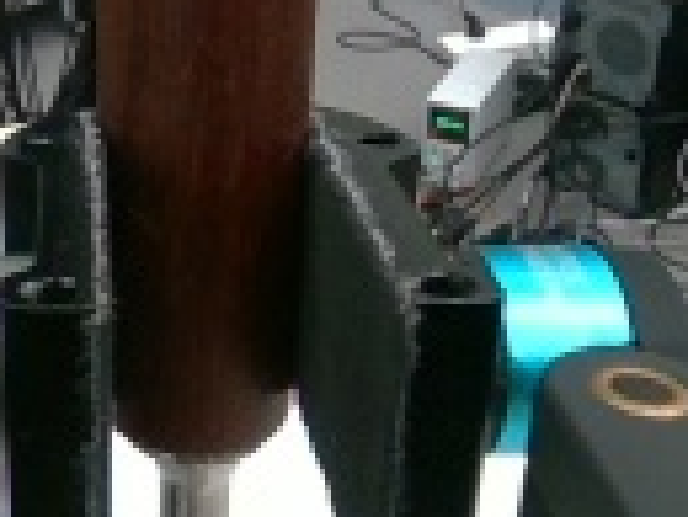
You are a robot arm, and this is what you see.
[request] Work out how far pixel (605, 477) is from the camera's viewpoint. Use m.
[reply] 0.067
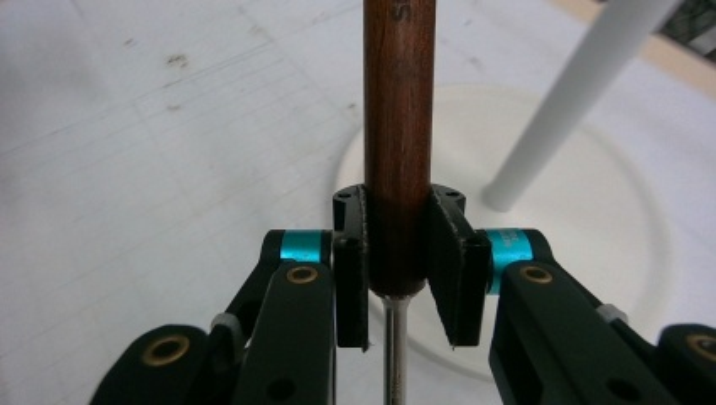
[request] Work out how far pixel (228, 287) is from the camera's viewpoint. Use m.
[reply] 0.210
